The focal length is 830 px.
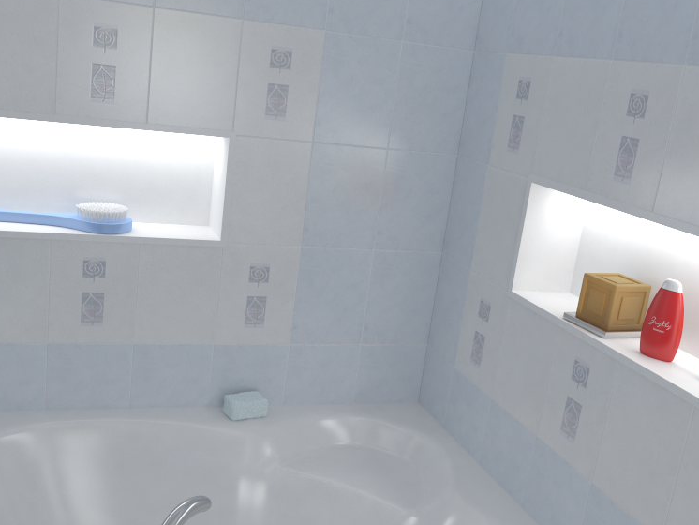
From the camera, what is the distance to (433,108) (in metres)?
2.69

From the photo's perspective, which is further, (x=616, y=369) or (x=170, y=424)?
(x=170, y=424)

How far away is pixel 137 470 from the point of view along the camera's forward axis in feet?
8.28

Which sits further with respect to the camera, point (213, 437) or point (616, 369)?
point (213, 437)

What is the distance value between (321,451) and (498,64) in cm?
134

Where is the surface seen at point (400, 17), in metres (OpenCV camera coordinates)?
(0.16, -0.75, 2.58)

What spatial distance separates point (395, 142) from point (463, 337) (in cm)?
66

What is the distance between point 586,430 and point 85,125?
169cm

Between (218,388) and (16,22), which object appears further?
(218,388)

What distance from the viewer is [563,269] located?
8.03ft

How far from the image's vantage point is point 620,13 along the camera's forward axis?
6.61 ft

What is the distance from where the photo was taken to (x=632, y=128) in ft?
6.43

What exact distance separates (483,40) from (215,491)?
1.62m

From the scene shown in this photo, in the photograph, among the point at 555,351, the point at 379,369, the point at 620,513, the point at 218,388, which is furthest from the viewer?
the point at 379,369

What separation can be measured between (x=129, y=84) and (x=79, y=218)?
43 cm

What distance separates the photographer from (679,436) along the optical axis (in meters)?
1.77

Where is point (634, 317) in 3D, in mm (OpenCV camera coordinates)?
(719, 139, 2105)

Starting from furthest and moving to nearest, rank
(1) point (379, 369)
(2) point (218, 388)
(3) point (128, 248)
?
(1) point (379, 369), (2) point (218, 388), (3) point (128, 248)

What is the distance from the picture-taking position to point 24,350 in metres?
2.45

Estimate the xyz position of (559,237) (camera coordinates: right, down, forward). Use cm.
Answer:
(61, -7, 241)

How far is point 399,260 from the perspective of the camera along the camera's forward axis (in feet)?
9.16

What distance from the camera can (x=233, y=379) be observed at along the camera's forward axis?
8.87ft

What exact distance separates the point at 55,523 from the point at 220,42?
4.89ft
